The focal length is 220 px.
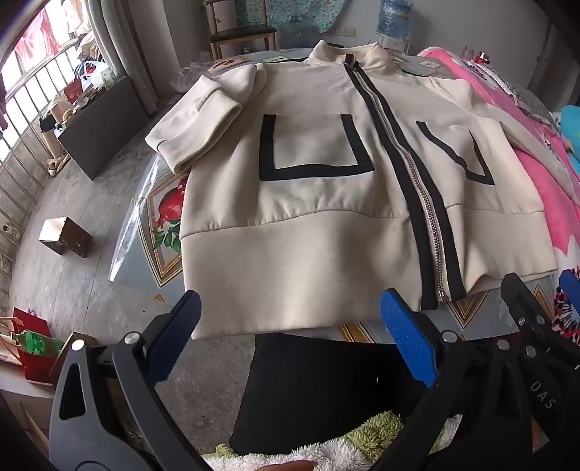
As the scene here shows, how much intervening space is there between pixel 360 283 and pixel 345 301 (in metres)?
0.019

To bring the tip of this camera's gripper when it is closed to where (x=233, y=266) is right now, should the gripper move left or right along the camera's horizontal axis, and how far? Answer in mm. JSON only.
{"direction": "left", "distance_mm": 47}

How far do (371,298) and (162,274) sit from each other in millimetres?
191

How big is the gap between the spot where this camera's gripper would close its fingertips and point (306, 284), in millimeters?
38

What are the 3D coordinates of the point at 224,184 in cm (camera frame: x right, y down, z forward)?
(-6.6, -4.6, 20.9)

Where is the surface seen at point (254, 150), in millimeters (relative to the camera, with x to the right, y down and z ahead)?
(-40, -89, 234)

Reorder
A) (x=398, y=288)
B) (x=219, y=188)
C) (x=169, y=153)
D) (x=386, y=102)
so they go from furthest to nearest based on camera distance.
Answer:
(x=386, y=102) → (x=169, y=153) → (x=219, y=188) → (x=398, y=288)

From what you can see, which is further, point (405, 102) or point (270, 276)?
point (405, 102)

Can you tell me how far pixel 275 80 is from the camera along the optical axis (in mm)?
343

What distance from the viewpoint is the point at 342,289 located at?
16.2cm

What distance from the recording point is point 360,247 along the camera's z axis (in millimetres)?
175

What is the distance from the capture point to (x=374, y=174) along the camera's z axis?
0.208 metres

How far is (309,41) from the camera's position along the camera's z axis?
4.285 ft

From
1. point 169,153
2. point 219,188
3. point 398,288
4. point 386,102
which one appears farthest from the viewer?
point 386,102

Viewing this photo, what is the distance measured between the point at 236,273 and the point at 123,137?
1476 millimetres

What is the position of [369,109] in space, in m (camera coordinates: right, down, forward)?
(0.116, -0.179, 0.280)

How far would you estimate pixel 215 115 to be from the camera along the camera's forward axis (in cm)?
23.0

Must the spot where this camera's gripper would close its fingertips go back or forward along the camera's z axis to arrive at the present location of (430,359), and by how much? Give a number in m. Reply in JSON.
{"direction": "back", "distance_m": 0.075}

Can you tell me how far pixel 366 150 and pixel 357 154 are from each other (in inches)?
0.53

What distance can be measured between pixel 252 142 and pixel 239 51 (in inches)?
72.31

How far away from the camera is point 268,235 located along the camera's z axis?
18.5cm

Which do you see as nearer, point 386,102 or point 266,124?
point 266,124

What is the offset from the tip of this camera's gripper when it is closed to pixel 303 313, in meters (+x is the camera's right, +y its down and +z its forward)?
(0.010, 0.027, 0.028)

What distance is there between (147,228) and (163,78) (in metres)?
1.716

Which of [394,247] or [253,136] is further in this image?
[253,136]

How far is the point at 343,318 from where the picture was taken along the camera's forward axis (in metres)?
0.155

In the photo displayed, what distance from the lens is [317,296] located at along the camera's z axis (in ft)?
0.529
